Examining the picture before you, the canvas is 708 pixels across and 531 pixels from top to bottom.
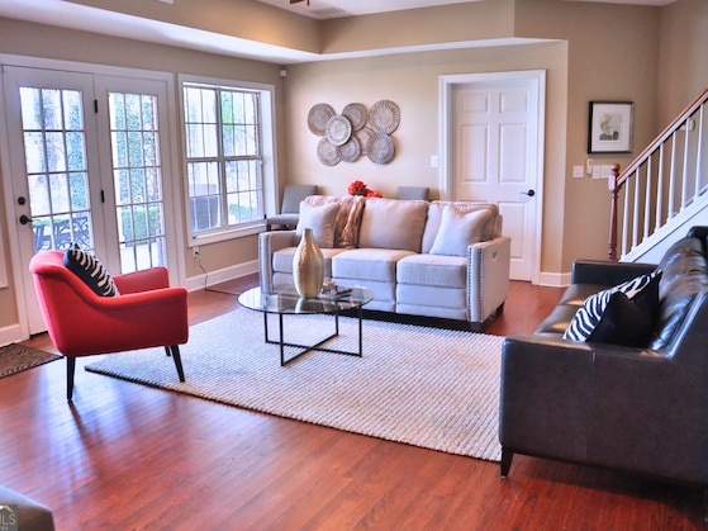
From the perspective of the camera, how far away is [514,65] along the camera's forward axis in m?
5.95

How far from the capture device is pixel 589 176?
5.91m

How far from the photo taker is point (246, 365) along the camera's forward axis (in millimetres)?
3944

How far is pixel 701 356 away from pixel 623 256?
10.2 feet

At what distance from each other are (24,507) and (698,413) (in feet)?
7.04

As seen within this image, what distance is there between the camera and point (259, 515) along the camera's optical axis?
2.37 m

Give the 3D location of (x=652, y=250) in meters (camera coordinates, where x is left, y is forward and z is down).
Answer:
(-2.33, 4.97, -0.12)

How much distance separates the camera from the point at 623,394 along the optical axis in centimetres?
234

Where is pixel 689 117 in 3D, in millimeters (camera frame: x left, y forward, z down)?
(-2466, 4691, -1089)

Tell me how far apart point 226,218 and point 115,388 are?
3.22 metres

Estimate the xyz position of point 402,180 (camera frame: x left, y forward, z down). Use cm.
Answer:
(-51, 673, -90)

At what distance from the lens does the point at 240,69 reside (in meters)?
6.52

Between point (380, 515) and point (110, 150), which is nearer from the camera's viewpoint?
point (380, 515)

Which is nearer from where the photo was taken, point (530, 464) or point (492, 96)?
point (530, 464)

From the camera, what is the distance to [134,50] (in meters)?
5.31

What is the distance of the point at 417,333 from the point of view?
4.57 metres

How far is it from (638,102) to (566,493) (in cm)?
445

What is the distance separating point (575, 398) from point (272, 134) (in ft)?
17.7

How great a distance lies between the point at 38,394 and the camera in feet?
11.7

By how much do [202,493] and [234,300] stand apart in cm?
326

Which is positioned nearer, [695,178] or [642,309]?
[642,309]

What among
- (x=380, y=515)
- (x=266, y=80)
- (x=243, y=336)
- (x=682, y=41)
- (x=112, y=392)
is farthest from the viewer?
(x=266, y=80)

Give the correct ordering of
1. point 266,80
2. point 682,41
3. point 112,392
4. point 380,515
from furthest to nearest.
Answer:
point 266,80 > point 682,41 > point 112,392 > point 380,515
